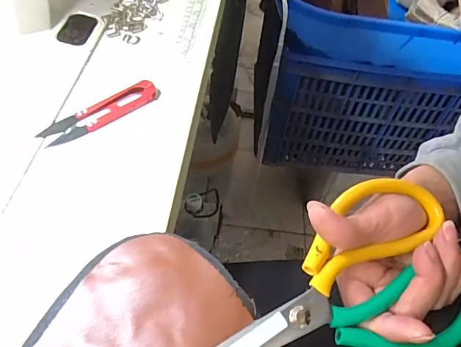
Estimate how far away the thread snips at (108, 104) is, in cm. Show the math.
Edge pixels: (35, 137), (151, 81)
Physical size ≈ 10.6 cm
Size in the image = √((151 − 35)² + (137 − 81)²) = 129 px
Focal length ≈ 410 px
Distance = focal length × physical size ÷ size in the image = 410 × 10.6 ÷ 129 = 33.7 cm
